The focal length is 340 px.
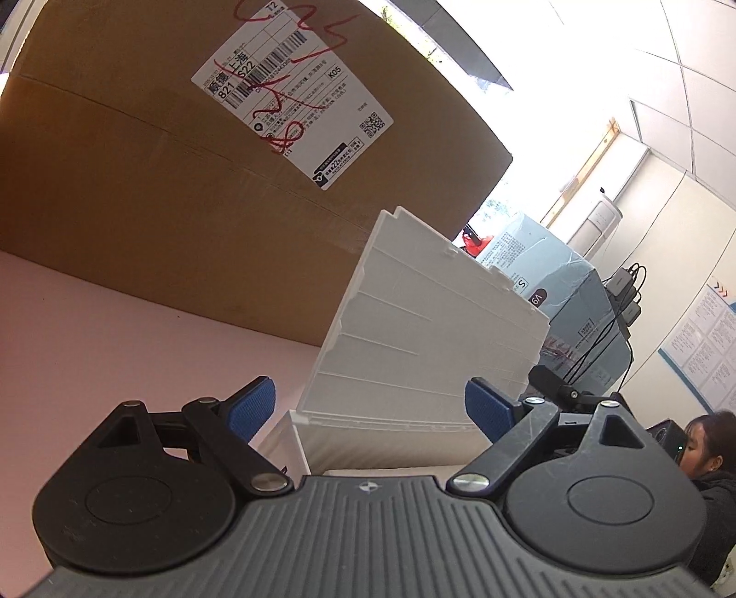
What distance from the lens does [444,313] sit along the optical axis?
173 millimetres

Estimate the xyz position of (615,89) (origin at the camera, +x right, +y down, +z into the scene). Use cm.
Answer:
(204.3, -174.2, 189.4)

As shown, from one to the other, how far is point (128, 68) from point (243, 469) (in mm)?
226

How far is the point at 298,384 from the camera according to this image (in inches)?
12.21

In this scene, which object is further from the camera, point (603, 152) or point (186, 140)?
point (603, 152)

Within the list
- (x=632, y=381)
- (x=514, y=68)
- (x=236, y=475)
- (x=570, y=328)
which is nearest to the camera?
(x=236, y=475)

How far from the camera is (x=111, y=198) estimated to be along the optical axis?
0.184 meters

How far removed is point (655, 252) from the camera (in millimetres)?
2068

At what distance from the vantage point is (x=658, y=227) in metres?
2.072

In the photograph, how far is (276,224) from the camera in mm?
254

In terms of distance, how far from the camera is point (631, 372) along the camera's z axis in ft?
6.619

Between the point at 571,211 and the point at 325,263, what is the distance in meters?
3.069

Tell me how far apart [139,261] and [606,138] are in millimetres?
3678

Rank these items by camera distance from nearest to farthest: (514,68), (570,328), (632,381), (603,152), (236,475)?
(236,475), (570,328), (632,381), (603,152), (514,68)

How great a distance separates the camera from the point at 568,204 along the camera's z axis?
271.6 cm

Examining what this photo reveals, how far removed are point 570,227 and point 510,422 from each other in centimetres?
273.9

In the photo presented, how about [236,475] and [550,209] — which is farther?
[550,209]

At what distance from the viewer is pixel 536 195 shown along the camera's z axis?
2896 mm

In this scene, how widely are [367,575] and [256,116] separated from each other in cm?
23.6

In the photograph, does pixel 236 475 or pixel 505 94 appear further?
pixel 505 94

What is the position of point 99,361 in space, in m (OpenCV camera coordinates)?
(-0.185, 0.042, 0.180)

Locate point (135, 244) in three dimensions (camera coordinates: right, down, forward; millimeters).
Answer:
(-177, -42, 216)

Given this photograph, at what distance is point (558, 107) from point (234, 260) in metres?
3.816
